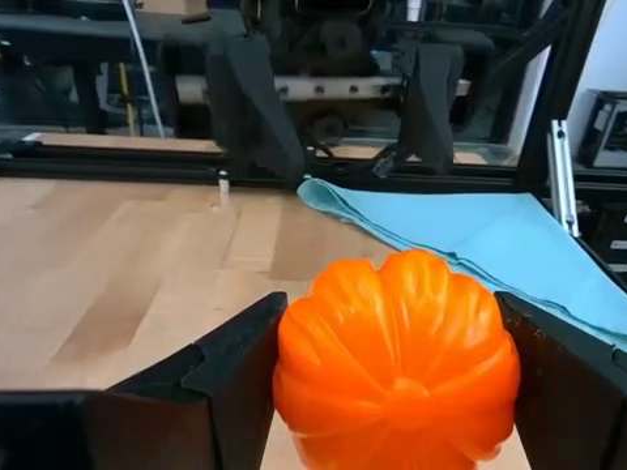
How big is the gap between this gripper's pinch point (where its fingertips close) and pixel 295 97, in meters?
0.170

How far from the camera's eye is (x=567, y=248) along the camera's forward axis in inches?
17.03

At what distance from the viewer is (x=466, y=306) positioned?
0.080m

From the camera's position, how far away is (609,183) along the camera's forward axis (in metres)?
0.579

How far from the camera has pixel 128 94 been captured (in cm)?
212.5

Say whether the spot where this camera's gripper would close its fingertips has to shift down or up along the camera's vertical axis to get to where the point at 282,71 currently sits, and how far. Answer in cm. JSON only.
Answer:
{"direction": "up", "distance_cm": 11.2}

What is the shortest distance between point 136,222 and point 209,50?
31.5 cm

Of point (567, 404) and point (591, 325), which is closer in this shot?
point (567, 404)

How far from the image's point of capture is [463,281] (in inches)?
3.39

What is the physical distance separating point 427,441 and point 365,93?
215mm

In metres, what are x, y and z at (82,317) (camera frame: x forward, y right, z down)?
(0.349, -0.181, 0.066)

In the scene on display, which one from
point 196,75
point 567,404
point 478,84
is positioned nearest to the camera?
point 567,404

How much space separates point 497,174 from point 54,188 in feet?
1.903

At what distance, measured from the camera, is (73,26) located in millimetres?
805

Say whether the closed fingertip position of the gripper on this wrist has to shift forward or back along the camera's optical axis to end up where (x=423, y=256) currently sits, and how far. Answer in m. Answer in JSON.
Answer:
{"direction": "back", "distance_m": 0.018}

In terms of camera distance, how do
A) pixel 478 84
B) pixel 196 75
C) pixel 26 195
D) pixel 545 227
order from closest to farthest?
1. pixel 196 75
2. pixel 478 84
3. pixel 545 227
4. pixel 26 195

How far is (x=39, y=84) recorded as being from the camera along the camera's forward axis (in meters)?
3.063

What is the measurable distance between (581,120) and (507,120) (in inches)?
20.40

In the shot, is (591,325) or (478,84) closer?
(478,84)

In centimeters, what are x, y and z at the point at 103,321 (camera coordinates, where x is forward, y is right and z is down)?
(34.7, -16.4, 6.8)

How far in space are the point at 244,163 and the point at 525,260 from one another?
37.1 cm

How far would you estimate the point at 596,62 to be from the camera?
106.69 inches

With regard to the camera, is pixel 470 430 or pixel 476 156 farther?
pixel 476 156

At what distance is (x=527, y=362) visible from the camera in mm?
83

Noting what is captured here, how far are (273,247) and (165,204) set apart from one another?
0.537 feet

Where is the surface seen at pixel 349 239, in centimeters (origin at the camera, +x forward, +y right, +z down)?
(46.2, 4.0, 0.5)

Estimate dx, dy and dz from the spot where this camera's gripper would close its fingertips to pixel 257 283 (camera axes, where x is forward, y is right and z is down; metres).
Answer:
(0.284, -0.070, 0.025)
